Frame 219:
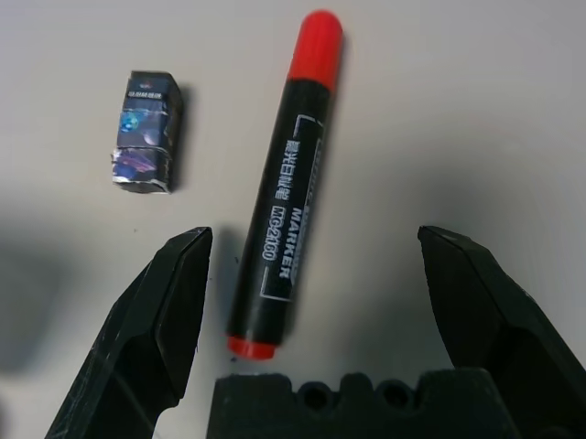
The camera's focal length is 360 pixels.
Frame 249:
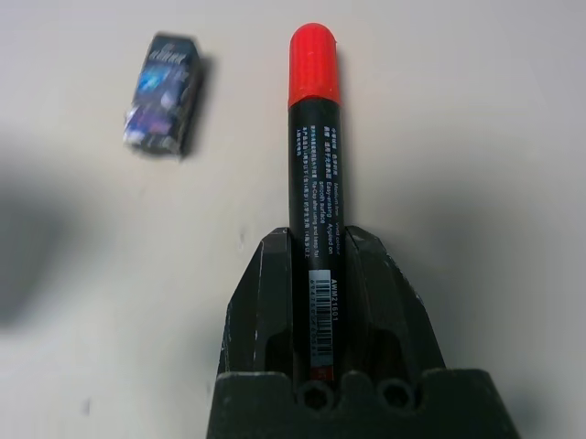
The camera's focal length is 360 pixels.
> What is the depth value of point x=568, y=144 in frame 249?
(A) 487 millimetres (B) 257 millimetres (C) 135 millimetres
C
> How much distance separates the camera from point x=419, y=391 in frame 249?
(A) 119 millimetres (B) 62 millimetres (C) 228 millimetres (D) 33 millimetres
B
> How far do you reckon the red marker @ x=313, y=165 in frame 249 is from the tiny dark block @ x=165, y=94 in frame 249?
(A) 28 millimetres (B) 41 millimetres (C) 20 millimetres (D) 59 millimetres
D
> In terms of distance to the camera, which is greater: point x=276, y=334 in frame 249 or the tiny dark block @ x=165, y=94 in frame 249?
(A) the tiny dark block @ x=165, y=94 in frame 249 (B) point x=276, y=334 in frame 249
A
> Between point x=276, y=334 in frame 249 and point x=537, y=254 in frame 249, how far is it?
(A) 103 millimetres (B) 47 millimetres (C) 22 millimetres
A
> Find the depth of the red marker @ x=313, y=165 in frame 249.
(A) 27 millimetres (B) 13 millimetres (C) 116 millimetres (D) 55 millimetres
C
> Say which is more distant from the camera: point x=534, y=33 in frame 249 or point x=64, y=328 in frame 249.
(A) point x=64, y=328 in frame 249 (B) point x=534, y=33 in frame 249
B
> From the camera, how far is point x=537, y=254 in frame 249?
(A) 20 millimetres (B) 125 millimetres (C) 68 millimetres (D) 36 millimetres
B
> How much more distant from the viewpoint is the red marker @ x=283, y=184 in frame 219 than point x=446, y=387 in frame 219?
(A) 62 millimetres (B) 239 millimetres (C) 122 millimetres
A
